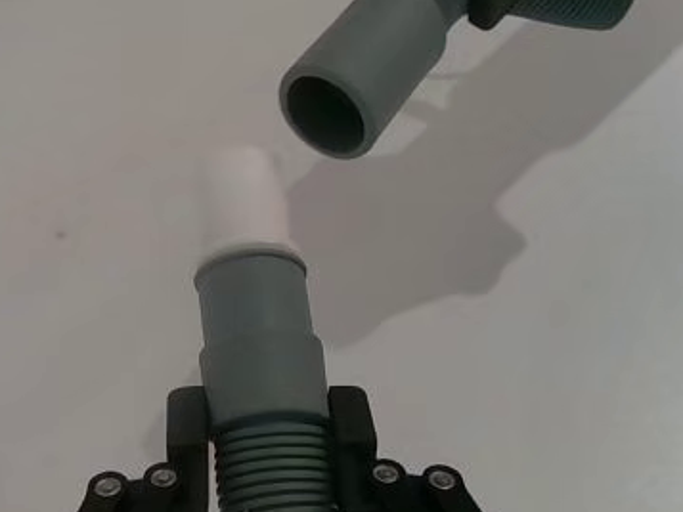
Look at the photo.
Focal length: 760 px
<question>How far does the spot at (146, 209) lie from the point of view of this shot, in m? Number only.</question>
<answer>0.349</answer>
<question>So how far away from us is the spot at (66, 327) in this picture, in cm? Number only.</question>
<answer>31.6</answer>
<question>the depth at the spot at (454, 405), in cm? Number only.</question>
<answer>28.2</answer>
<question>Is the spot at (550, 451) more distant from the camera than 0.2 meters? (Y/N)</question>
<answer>Y</answer>
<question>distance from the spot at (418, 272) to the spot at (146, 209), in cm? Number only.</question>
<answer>13.0</answer>
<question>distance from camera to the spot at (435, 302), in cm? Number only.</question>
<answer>30.6</answer>
